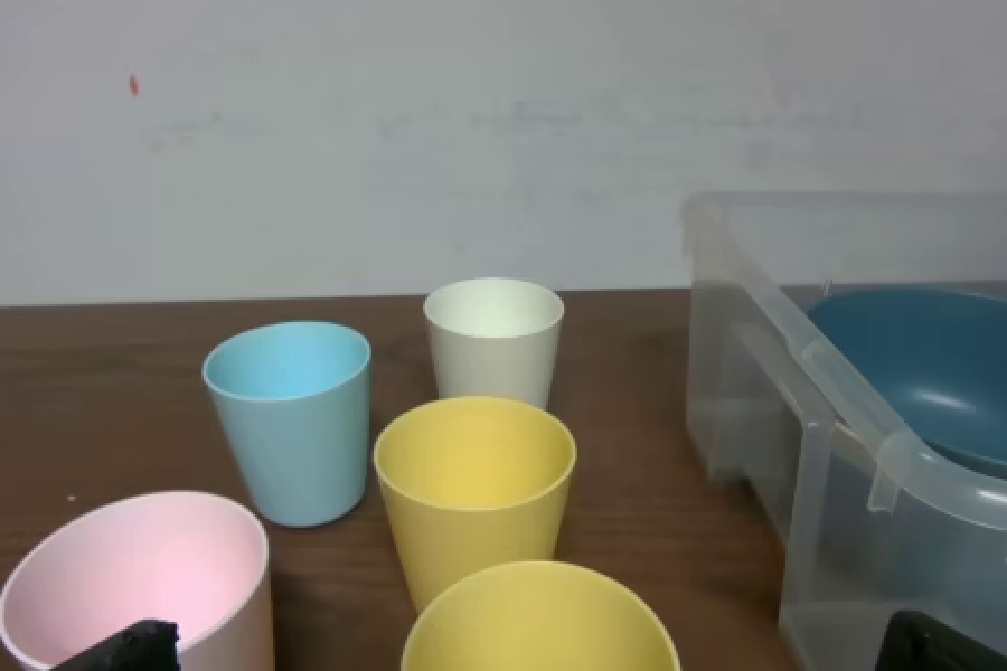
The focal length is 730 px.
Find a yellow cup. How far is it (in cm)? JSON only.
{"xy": [473, 455], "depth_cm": 31.8}
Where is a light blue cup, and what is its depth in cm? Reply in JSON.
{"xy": [289, 372], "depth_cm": 36.5}
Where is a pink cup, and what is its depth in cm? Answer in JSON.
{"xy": [160, 555], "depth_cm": 25.9}
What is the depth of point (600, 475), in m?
0.40
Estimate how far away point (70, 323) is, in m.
0.55
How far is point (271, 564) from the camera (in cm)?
33.9
